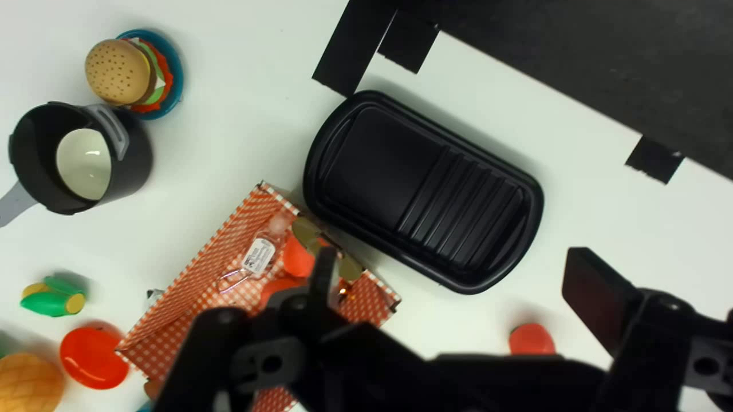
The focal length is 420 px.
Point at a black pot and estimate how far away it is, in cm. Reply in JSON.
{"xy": [54, 119], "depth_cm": 44.5}
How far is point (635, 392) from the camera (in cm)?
7.5
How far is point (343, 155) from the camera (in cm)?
47.8
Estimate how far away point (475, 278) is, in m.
0.472
